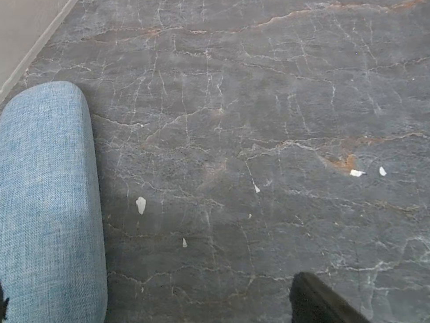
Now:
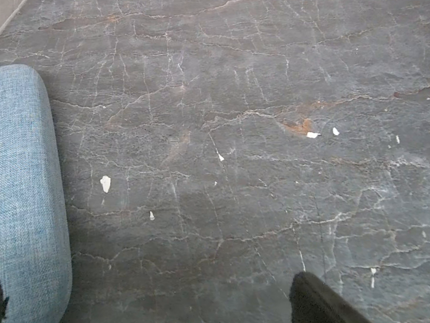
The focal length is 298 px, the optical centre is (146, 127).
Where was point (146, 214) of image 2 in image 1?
[179, 241]
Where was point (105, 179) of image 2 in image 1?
[140, 200]
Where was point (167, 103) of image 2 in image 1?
[205, 126]
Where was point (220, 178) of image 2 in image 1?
[255, 211]
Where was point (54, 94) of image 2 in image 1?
[95, 109]
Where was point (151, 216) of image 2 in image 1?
[184, 243]
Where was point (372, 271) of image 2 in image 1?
out of view
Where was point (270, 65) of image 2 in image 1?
[315, 92]
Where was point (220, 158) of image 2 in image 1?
[256, 189]
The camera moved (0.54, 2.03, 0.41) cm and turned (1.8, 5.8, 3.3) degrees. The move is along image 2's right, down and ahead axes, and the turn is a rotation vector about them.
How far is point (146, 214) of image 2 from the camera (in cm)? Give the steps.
In image 1: (179, 241)
Lens distortion: small, but non-square pixels can throw off triangulation
Estimated depth: about 16.5 cm
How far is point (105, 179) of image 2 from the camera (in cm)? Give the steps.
In image 1: (140, 200)
Lens distortion: small, but non-square pixels can throw off triangulation
Estimated depth: about 17.9 cm
